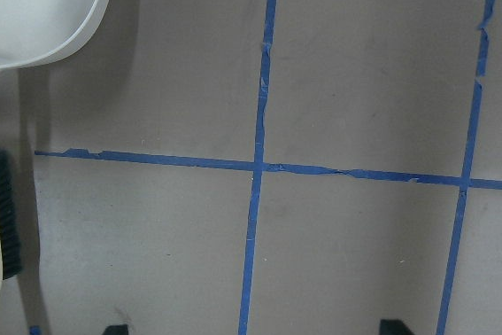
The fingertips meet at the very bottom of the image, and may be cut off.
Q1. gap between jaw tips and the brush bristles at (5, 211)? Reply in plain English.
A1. The gap between the jaw tips and the brush bristles at (5, 211) is about 38 cm.

